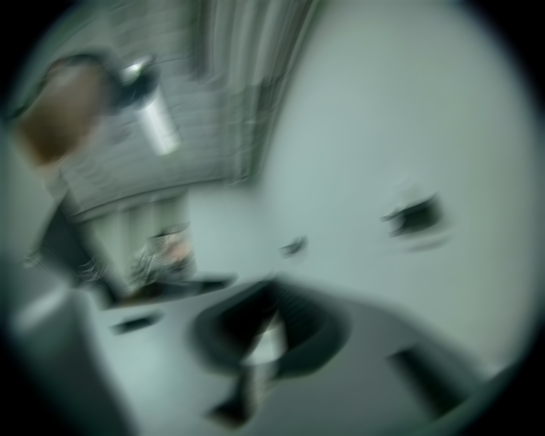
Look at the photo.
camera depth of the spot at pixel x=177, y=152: 5.8 feet.
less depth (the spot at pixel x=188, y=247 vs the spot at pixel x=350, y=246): The spot at pixel x=350, y=246.
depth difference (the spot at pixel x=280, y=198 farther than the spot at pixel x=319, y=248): 2.0 feet.
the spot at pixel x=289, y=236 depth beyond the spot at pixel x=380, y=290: 3.4 feet.
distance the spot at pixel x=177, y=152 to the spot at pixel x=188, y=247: 5.5 feet.
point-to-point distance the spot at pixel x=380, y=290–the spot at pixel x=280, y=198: 4.4 feet.
